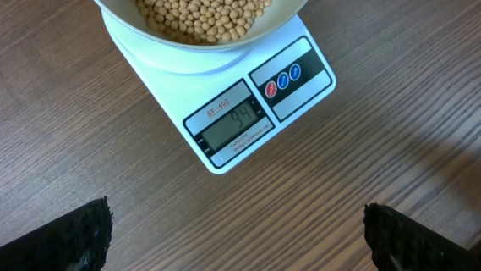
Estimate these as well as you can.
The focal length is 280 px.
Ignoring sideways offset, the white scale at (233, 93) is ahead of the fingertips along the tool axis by 162 mm.
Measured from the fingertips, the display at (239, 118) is 161 mm away.
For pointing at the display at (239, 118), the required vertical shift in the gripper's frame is down.
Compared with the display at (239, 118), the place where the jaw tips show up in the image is lower.
